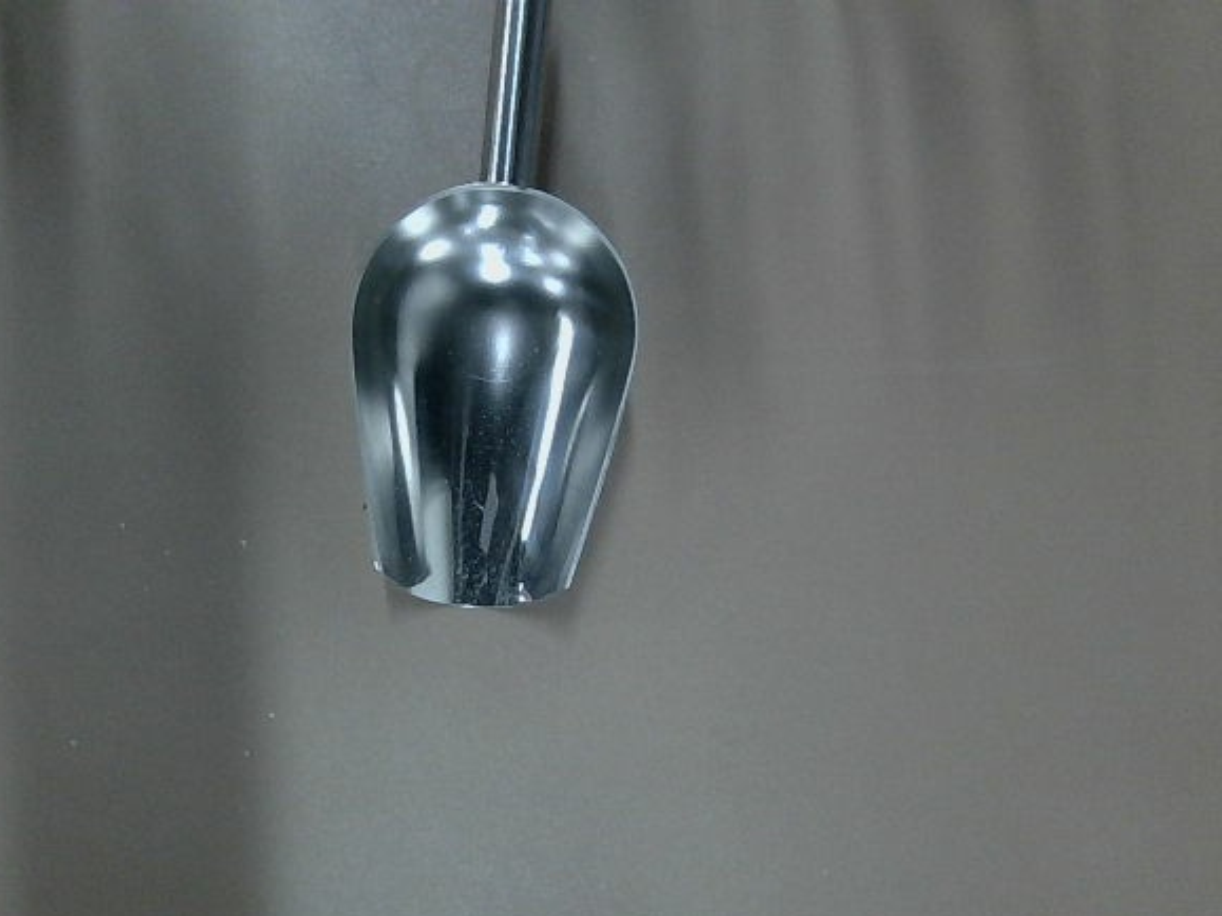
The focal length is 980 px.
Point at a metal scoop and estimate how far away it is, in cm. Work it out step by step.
Pixel: (492, 304)
Edge pixels: (493, 62), (493, 604)
Span in pixels = 604 - 62 = 542 px
Actual span ~ 18.5 cm
Depth = focal length * actual span / span in pixels = 980 * 18.5 / 542 = 33.5 cm
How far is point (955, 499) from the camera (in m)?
0.381
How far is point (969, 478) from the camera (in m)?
0.382
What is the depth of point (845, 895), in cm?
37.4
